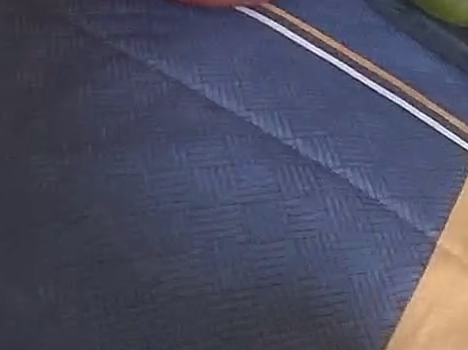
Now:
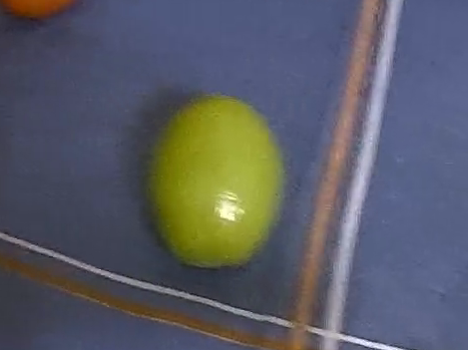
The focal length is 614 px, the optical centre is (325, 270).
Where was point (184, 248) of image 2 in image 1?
out of view
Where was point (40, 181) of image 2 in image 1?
out of view
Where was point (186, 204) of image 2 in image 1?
out of view
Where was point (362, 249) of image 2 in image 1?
out of view
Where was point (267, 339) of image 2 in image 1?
out of view
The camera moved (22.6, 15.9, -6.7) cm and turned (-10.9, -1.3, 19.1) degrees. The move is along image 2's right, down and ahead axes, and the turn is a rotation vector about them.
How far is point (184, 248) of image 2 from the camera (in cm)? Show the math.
Same point in image 1: out of view, so can't triangulate
Depth ≈ 17.0 cm
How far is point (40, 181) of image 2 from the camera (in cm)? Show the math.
Same point in image 1: out of view, so can't triangulate
Depth ≈ 18.6 cm
